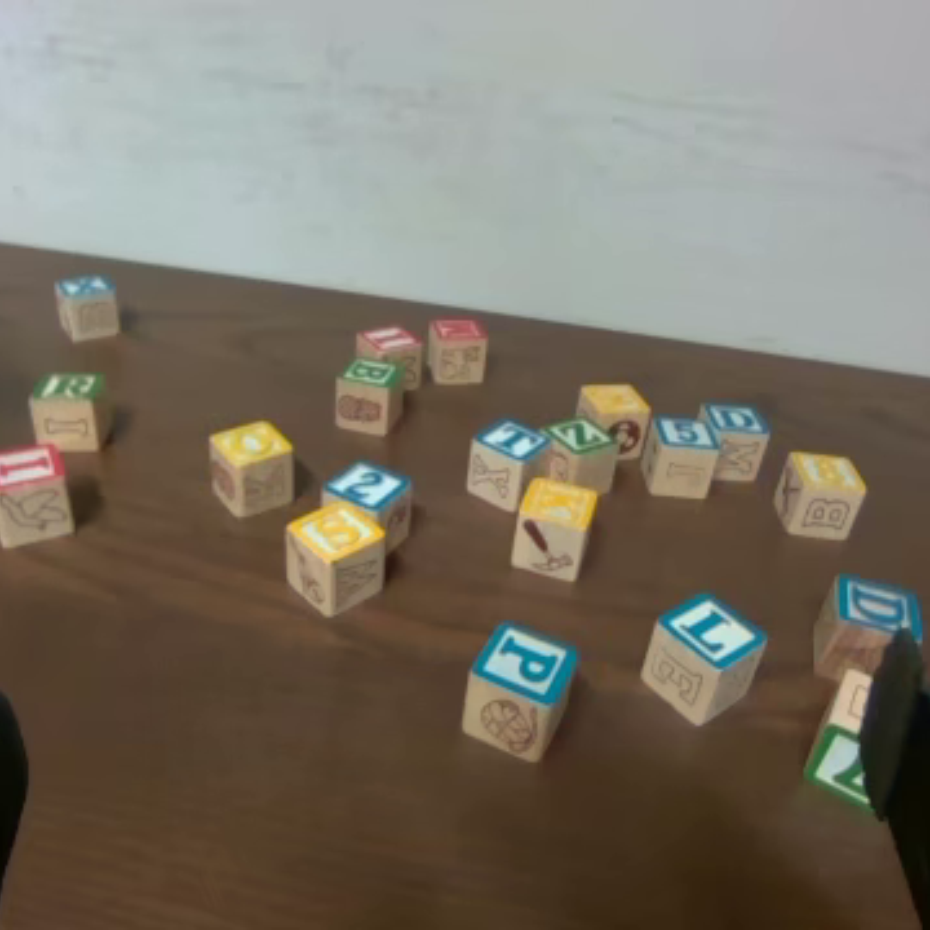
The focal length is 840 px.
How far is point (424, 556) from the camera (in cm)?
38.0
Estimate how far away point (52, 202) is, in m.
0.640
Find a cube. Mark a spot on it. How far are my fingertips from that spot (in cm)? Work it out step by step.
Where the fingertips would meet: pixel (437, 769), depth ≈ 9.5 cm
Cube: pixel (525, 667), depth ≈ 28.7 cm
Forward = object depth − fingertip depth = 28.7 − 9.5 = 19.2 cm
Right of the fingertips ≈ 3.0 cm
Down from the fingertips ≈ 3.6 cm
Straight-line distance = √(forward² + right² + down²) = √(19.2² + 3.0² + 3.6²) = 19.8 cm
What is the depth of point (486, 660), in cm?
28.7
